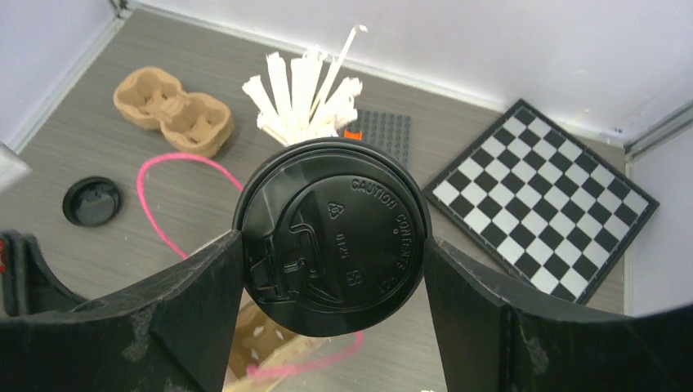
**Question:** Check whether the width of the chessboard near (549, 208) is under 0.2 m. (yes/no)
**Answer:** No.

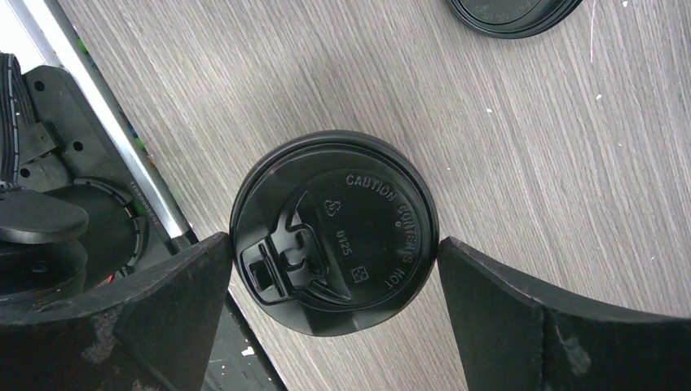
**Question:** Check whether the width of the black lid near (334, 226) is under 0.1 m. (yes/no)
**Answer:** Yes.

